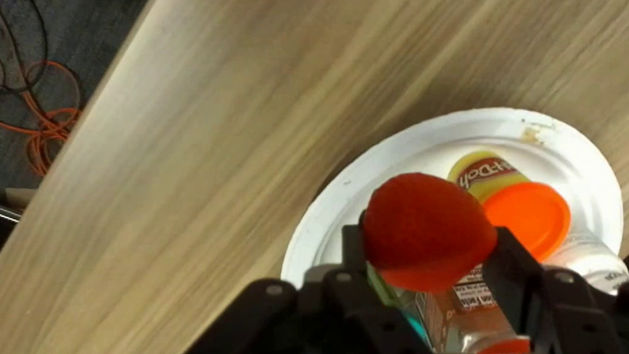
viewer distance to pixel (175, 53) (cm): 22.3
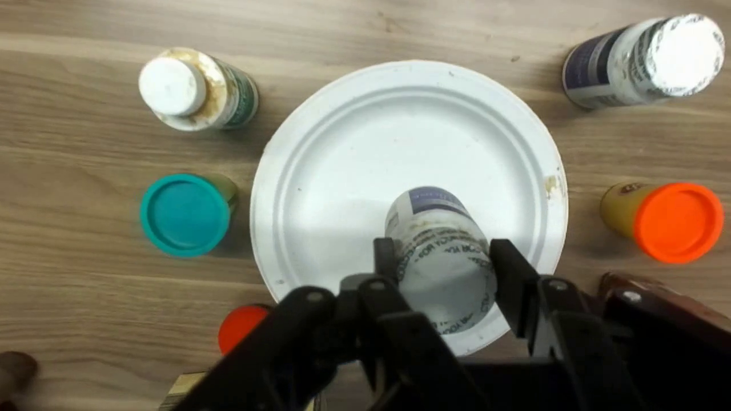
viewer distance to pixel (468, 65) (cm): 28.7
